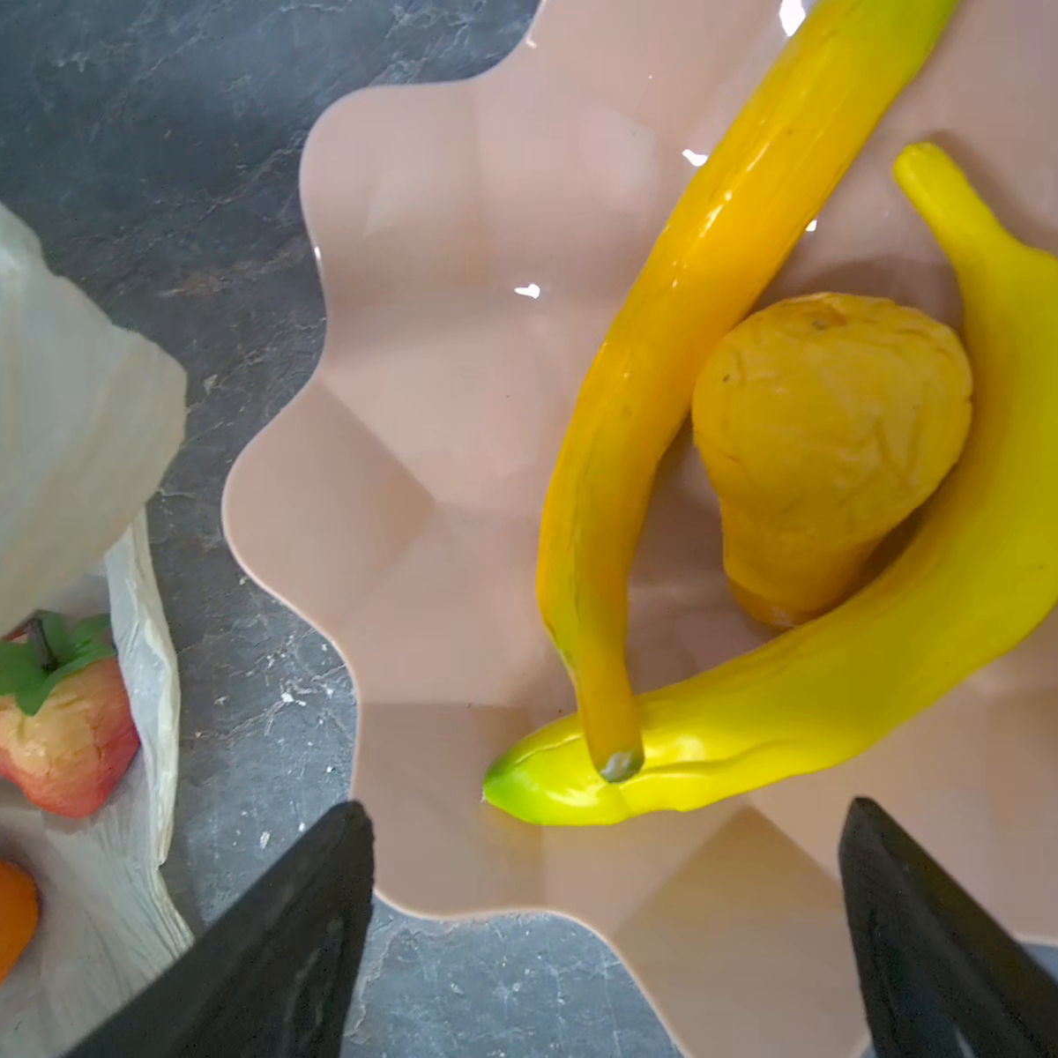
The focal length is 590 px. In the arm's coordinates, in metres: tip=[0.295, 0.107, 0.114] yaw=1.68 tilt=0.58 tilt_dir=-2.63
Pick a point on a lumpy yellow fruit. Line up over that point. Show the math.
Lumpy yellow fruit: pixel (834, 387)
Spot straight below the gripper: (657, 760)
Error right in the image ≈ 0.040 m
Error up in the image ≈ 0.078 m
Image right, in the arm's axes = (cos(yaw), sin(yaw)) = (cos(1.68), sin(1.68)) = (-0.109, 0.994)
Image up, in the arm's axes = (-sin(yaw), cos(yaw)) = (-0.994, -0.109)
Move = error right × image right + error up × image up = 0.040 × (-0.109, 0.994) + 0.078 × (-0.994, -0.109) = (-0.082, 0.031) m
New position = tip + move = (0.295, 0.107) + (-0.082, 0.031) = (0.213, 0.138) m
Distance to move = √((-0.082)² + 0.031²) = 0.088 m
Lined up before the move (within 0.02 m)? 0.088 ≥ 0.02, so no
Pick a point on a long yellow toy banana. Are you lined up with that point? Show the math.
Long yellow toy banana: pixel (799, 703)
Spot straight below the gripper: (657, 760)
Error right in the image ≈ 0.033 m
Error up in the image ≈ 0.013 m
Image right, in the arm's axes = (cos(yaw), sin(yaw)) = (cos(1.68), sin(1.68)) = (-0.109, 0.994)
Image up, in the arm's axes = (-sin(yaw), cos(yaw)) = (-0.994, -0.109)
Move = error right × image right + error up × image up = 0.033 × (-0.109, 0.994) + 0.013 × (-0.994, -0.109) = (-0.017, 0.031) m
New position = tip + move = (0.295, 0.107) + (-0.017, 0.031) = (0.278, 0.138) m
Distance to move = √((-0.017)² + 0.031²) = 0.035 m
Lined up (within 0.02 m)? 0.035 ≥ 0.02, so no
